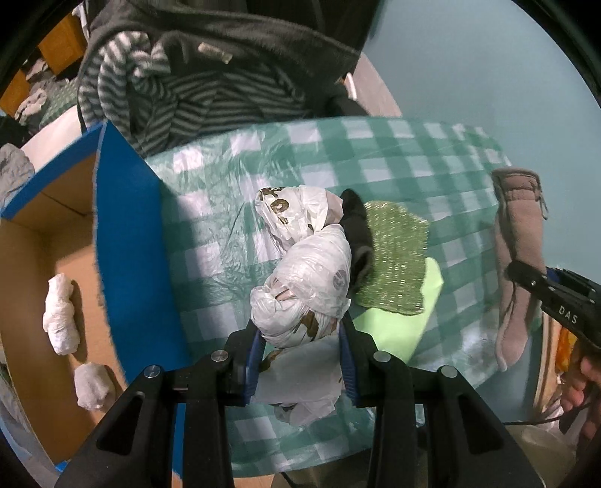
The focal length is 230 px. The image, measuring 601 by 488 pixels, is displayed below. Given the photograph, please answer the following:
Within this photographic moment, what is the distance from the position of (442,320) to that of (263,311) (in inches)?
8.85

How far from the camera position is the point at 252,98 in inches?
14.11

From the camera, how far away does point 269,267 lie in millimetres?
212

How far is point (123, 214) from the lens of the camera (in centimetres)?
12.9

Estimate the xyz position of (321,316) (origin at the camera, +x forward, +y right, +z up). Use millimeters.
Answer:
(96, 10, -27)

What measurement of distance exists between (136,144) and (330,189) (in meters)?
0.369

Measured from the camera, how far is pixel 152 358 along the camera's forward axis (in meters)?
0.118

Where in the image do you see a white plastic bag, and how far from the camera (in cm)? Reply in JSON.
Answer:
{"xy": [304, 296], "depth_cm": 9.2}

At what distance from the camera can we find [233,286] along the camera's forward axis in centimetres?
20.6

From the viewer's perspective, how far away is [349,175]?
0.783 feet

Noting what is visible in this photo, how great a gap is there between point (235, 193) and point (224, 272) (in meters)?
0.080

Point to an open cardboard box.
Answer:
(56, 232)

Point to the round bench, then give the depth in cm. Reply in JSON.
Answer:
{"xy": [413, 150], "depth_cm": 25.8}

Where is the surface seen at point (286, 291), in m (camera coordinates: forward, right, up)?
(0.093, -0.005, -0.015)

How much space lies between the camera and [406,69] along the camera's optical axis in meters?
0.509

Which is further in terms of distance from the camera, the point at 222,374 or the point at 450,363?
the point at 450,363

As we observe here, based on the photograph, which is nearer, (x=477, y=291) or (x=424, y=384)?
(x=424, y=384)

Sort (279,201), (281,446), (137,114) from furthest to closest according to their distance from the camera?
1. (137,114)
2. (281,446)
3. (279,201)

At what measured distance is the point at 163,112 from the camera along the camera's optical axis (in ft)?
1.055

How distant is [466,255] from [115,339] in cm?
34.6
